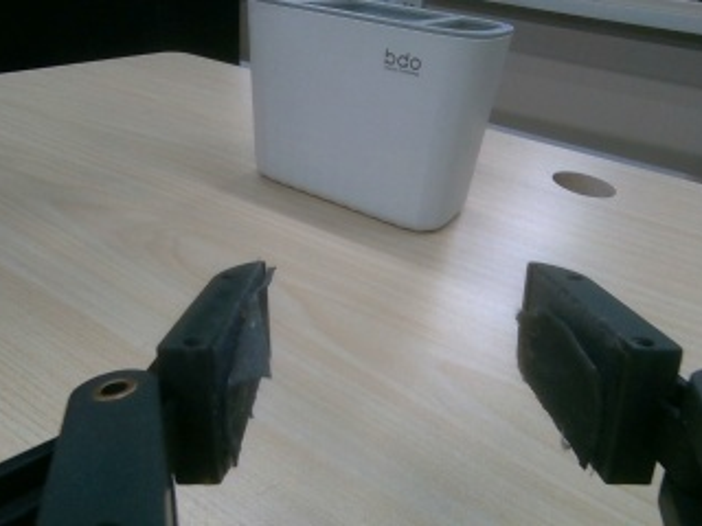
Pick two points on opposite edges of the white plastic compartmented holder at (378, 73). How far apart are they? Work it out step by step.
Actual span ≈ 14.1 cm
Edge pixels: (254, 92), (483, 130)
Span in pixels = √((483 − 254)² + (130 − 92)²) = 232 px
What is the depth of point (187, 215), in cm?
28.0
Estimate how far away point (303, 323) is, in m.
0.212
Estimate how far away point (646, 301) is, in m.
0.252
